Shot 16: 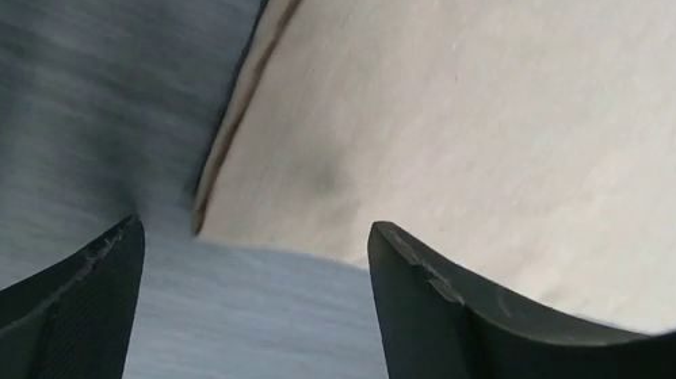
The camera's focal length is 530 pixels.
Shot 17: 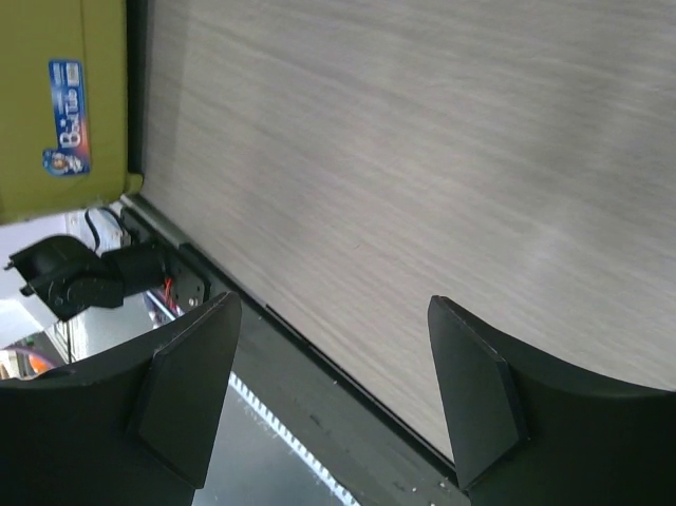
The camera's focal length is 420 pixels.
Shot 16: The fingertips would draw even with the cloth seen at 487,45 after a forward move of 5 cm.
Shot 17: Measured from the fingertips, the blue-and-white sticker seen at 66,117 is 40 cm away.
